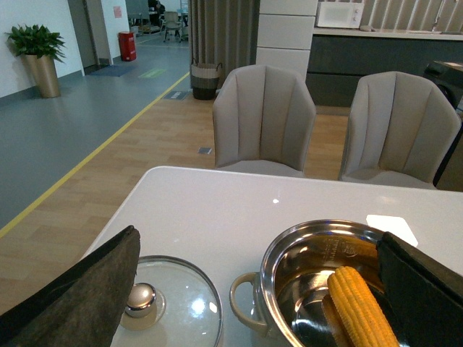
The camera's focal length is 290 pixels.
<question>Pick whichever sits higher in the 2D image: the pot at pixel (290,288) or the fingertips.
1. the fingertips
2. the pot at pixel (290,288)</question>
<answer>1</answer>
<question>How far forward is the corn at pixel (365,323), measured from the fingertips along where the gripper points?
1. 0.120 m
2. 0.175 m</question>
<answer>1</answer>
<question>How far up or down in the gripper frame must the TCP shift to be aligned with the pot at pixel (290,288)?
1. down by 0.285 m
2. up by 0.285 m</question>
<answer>1</answer>
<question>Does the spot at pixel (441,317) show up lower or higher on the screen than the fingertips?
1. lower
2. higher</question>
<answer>1</answer>
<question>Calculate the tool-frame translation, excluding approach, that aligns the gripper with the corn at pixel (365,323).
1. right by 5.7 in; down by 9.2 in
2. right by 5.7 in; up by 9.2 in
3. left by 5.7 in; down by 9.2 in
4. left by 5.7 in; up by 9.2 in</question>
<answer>1</answer>
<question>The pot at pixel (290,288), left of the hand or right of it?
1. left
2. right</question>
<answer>2</answer>
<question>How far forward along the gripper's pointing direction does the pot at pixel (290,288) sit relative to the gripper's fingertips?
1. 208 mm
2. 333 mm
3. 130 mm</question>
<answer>1</answer>
